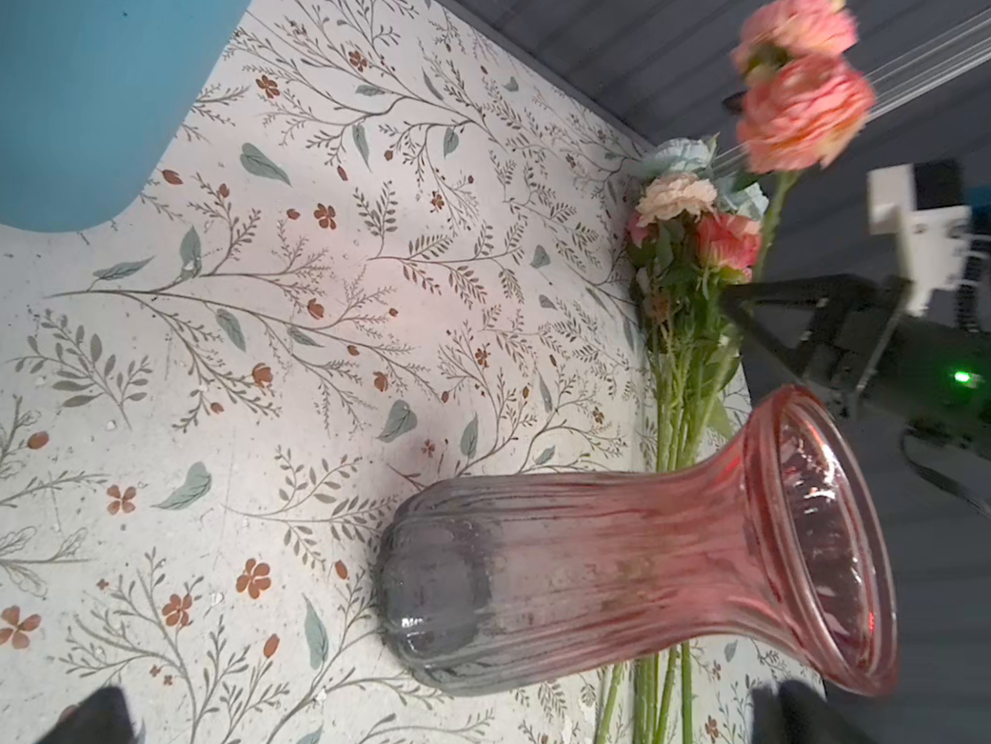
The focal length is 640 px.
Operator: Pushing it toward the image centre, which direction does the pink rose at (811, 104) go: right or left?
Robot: Left
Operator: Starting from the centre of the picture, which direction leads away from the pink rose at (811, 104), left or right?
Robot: Left
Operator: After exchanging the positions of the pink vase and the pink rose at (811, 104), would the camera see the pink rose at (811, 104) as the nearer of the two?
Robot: Yes
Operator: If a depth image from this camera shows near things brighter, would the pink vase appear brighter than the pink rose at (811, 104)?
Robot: Yes
